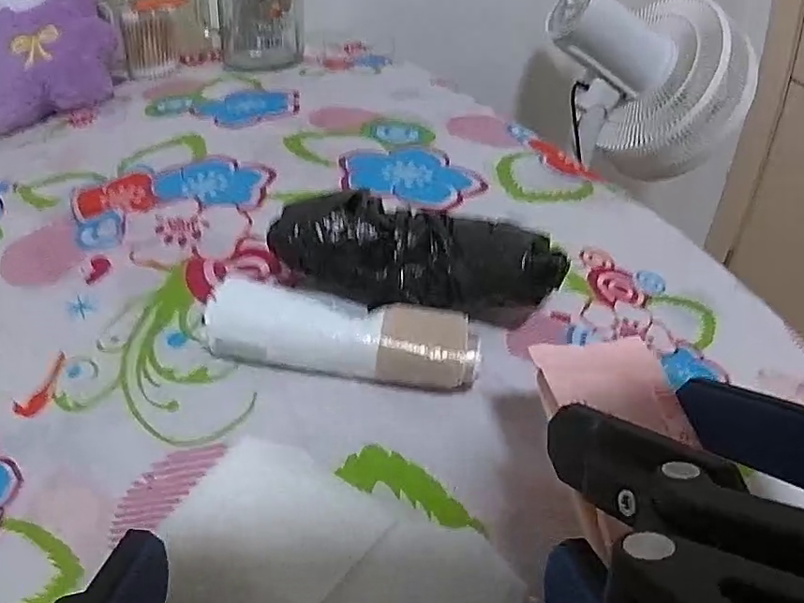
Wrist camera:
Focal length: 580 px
Q1. Which way does the purple plush travel if it's shoved inward, toward the photo's middle, left or right?
A1. right

Q2. If the hand sits mid-frame, which side of it, left or right, has more room to spare because of the purple plush?
A2. right

Q3. Which way, right or left, should the robot turn its wrist to bring the white fan to the middle of the picture?
A3. right

Q4. To nest the white bag roll @ <337, 345> onto the white fan, which horizontal direction must the white bag roll @ <337, 345> move as the camera sees it: right or left?
A4. right

Q5. If a second camera were placed far out along the first camera's view direction, facing back at it, which object would it see as more distant, the white fan or the white bag roll @ <337, 345>?
A5. the white bag roll

Q6. A rangefinder aimed at the white fan accidentally measured the purple plush instead. Is the resulting reading for the white fan too high or too low?
A6. too low

